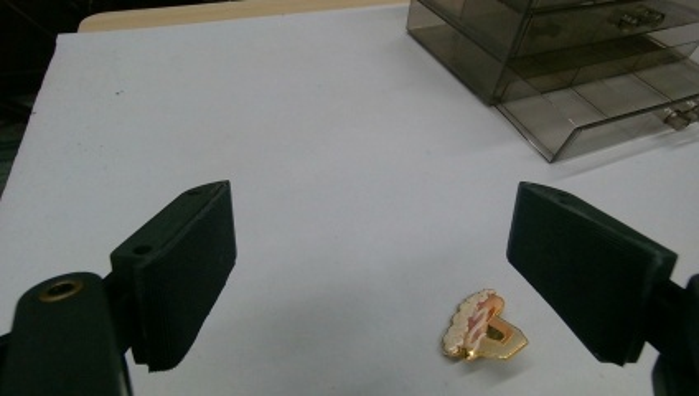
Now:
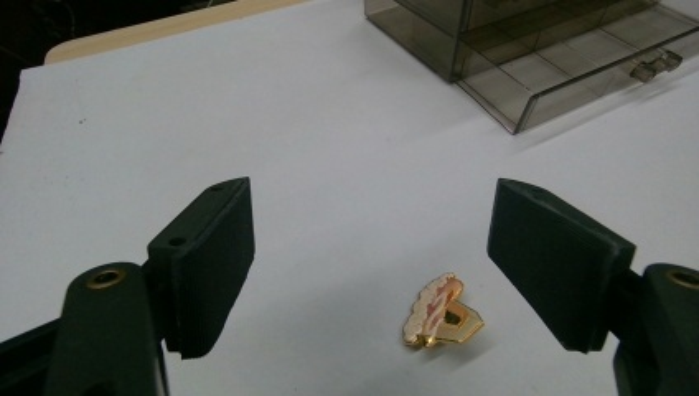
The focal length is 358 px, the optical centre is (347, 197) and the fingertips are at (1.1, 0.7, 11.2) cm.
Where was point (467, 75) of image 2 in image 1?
[506, 100]
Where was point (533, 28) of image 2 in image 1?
[570, 65]
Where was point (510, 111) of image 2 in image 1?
[547, 140]
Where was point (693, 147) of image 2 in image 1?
out of view
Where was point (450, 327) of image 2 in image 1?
[493, 342]
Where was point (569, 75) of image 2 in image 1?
[604, 113]
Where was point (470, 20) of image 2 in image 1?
[520, 47]
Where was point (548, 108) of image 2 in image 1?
[585, 142]
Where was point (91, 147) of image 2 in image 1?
[126, 120]
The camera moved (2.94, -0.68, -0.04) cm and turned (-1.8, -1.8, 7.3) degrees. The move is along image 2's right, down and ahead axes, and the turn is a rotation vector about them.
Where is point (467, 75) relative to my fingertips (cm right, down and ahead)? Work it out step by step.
Match in image 1: (506, 100)
Lens distortion: small
Without the rotation = (506, 100) rotated by (1.8, 1.8, -7.3) degrees = (507, 66)
Parallax in x = 507 - 467 = 40 px
Pixels from centre = 507 - 347 = 160 px
Depth = (focal length * move right - pixels from centre * move ahead) / parallax = (358 * 2.94 - 160 * (-0.04)) / 40 = (1052.52 - (-6.4)) / 40 = 1058.92 / 40 = 26.5 cm
Right of the camera = (x - centre x) * depth / focal length = (467 - 347) * 26.5 / 358 = 8.9 cm
Down from the camera = (y - centre y) * depth / focal length = (75 - 197) * 26.5 / 358 = -9.0 cm
Offset = (right, down, depth) - fingertips = (8.9, -9.0, 26.5) - (1.1, 0.7, 11.2) = (7.8, -9.7, 15.3) cm
If I closed now, would that point be between the fingertips? no
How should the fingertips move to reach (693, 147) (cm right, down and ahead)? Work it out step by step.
Match in image 1: out of view, so can't triangulate
Depth ≈ 21.6 cm
Right of the camera = (x - centre x) * depth / focal length = (693 - 347) * 21.6 / 358 = 20.9 cm
Down from the camera = (y - centre y) * depth / focal length = (147 - 197) * 21.6 / 358 = -3.0 cm
Offset = (right, down, depth) - fingertips = (20.9, -3.0, 21.6) - (1.1, 0.7, 11.2) = (19.8, -3.7, 10.4) cm
If I closed now, would that point be between the fingertips? no
